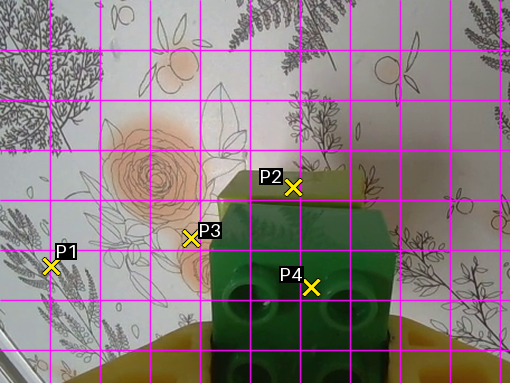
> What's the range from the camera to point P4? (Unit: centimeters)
7.6
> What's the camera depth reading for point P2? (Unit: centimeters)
9.9
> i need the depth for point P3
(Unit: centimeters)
17.1
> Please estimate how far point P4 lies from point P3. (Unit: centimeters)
10.1
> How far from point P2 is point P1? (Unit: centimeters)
13.8
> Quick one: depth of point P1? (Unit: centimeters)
19.3
